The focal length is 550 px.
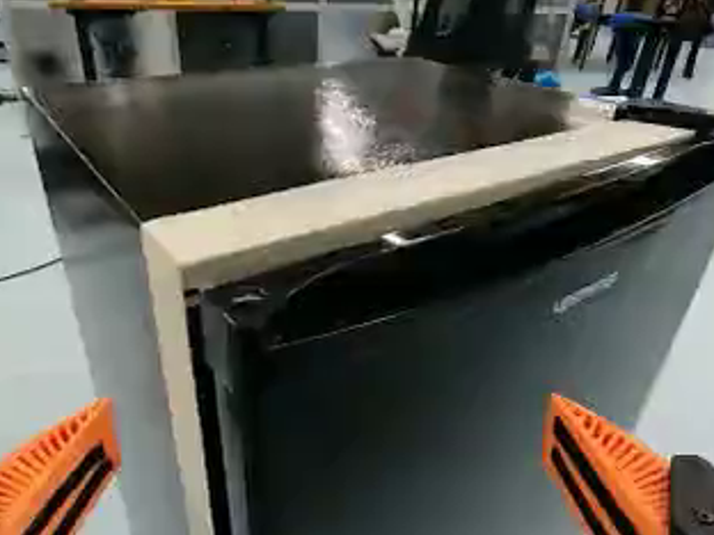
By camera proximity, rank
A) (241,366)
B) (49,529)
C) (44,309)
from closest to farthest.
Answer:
(49,529)
(241,366)
(44,309)

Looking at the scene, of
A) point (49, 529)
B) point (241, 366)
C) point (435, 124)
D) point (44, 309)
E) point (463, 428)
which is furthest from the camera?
point (44, 309)

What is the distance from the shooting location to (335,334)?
23.1 centimetres

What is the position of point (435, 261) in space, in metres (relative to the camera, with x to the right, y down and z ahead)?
(0.037, -0.002, 0.260)

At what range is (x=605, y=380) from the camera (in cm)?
44.9

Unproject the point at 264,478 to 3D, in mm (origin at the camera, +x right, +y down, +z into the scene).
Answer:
(-43, 98, 247)

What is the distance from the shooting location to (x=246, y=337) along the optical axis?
0.21 meters

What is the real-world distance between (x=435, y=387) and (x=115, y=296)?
21.2 centimetres

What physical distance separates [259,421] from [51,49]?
3.33 m

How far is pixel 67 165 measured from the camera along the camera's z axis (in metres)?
0.38

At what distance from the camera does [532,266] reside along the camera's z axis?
0.30m

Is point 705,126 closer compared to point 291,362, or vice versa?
point 291,362

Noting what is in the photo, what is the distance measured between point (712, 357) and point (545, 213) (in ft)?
4.87

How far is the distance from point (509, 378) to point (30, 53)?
10.942ft

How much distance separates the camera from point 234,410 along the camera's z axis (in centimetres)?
22.9

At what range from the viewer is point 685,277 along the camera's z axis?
450 millimetres

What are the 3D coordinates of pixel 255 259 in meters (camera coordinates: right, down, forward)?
(-0.045, -0.003, 0.238)

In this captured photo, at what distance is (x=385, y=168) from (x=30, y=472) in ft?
0.81

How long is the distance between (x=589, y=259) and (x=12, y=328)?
1.51 metres

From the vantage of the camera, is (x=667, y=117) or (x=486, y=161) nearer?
(x=486, y=161)

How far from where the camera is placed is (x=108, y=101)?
434mm

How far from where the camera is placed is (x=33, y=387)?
1.21 metres

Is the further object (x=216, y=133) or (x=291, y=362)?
(x=216, y=133)
